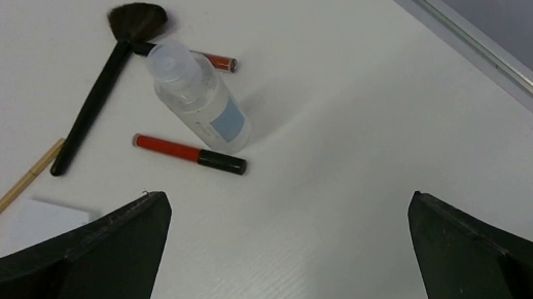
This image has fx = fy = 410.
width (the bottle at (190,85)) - 3.7 cm
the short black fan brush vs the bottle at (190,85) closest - the bottle
